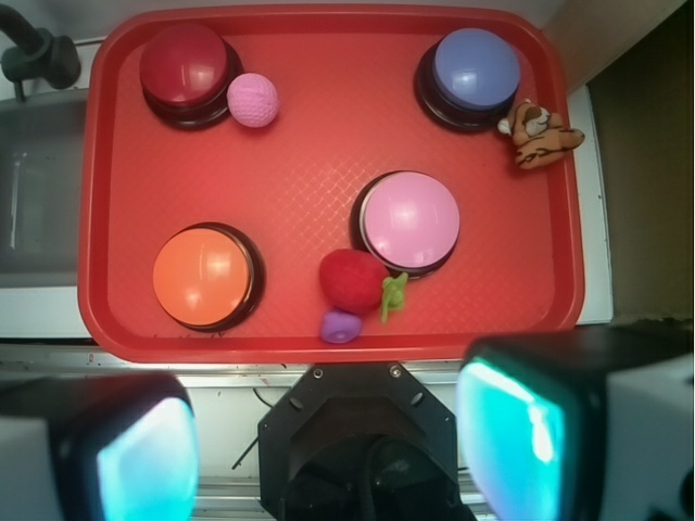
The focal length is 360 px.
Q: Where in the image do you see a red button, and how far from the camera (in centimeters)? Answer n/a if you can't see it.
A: 186,71, 26.6 centimetres
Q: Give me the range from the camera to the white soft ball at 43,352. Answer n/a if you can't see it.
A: n/a
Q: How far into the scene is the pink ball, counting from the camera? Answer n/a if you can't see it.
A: Somewhere near 26.1 centimetres.
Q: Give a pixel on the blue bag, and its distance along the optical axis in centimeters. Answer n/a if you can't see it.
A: n/a
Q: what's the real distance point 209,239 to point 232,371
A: I get 10.8 centimetres.
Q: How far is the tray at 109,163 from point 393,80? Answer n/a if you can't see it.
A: ~25.1 centimetres
